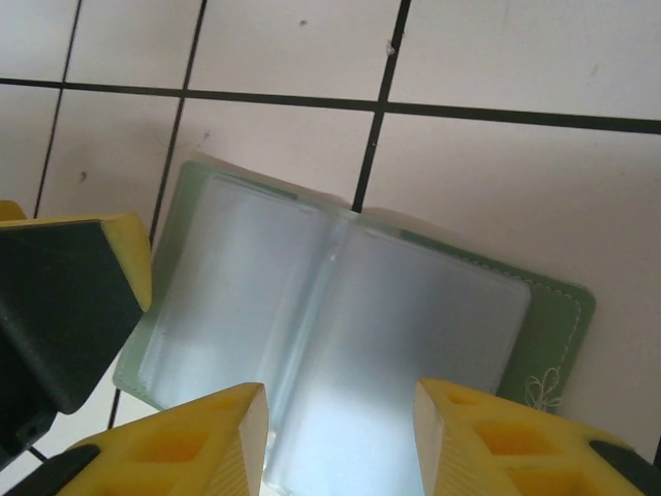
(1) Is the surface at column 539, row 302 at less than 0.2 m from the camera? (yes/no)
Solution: yes
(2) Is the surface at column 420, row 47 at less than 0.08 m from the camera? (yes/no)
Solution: no
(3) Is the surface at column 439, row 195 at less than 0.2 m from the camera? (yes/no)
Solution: yes
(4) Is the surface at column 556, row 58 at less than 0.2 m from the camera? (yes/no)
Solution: yes
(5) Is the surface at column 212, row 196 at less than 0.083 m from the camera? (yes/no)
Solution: no
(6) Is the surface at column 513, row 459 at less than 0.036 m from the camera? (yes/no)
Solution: no
